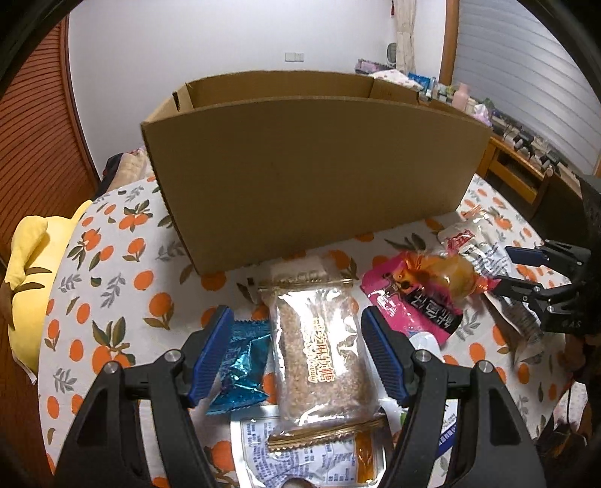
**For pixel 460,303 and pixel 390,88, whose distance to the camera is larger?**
pixel 390,88

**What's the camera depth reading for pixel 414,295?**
15 centimeters

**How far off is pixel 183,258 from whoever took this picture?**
18 centimeters

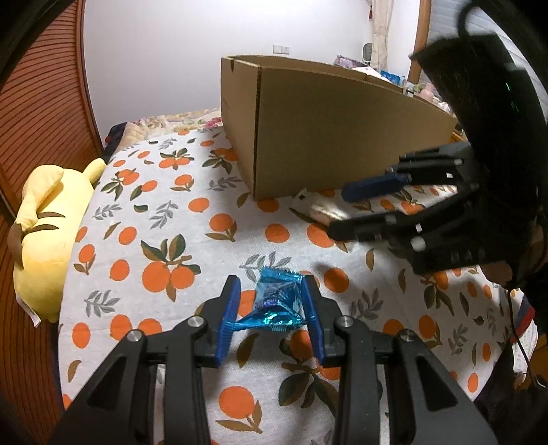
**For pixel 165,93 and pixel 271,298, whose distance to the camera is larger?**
pixel 165,93

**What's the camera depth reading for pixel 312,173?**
19 centimeters

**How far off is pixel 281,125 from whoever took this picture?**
14 centimeters

